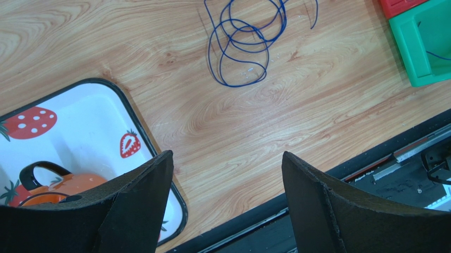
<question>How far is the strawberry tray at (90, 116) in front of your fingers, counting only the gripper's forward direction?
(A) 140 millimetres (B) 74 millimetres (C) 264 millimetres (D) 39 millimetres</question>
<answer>A</answer>
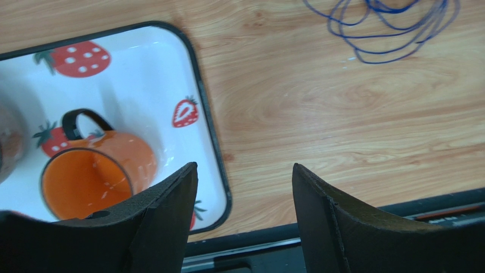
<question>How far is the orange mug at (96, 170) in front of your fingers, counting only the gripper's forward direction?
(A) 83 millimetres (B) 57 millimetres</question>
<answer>A</answer>
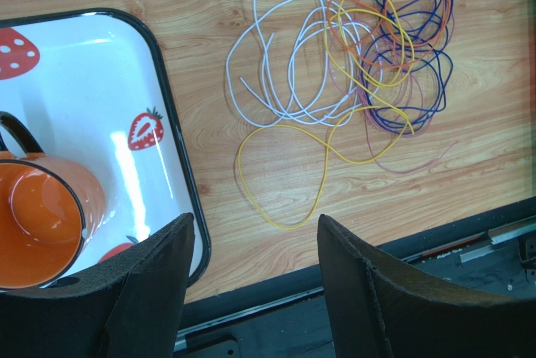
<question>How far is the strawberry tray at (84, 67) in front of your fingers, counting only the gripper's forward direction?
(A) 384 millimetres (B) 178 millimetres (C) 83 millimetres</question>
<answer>B</answer>
